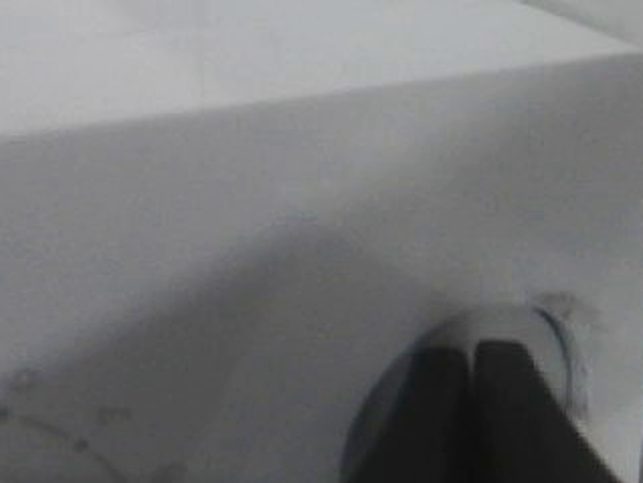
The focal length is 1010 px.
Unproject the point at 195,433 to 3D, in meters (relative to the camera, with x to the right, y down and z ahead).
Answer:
(-0.012, 0.018, 0.102)

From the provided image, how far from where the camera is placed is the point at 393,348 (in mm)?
109

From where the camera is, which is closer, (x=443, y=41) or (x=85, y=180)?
(x=85, y=180)

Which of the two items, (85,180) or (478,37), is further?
(478,37)

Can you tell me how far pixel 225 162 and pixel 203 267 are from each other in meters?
0.01

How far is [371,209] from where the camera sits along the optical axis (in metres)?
0.10

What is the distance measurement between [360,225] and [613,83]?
0.112 ft

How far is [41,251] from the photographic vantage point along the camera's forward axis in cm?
8.9

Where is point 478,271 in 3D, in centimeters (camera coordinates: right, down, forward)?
(1.7, 0.3, 11.0)

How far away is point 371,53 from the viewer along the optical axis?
110 millimetres

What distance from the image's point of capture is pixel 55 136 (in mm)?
87

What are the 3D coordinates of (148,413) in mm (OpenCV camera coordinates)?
(-16, 16, 99)

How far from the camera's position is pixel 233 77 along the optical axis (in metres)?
0.10

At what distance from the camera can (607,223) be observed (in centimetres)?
11.6

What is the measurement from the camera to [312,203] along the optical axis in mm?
99

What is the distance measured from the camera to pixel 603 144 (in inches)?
4.38

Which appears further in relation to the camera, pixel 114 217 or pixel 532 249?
pixel 532 249

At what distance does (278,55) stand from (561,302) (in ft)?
0.14

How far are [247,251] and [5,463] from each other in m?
0.03

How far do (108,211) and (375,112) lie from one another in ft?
0.09
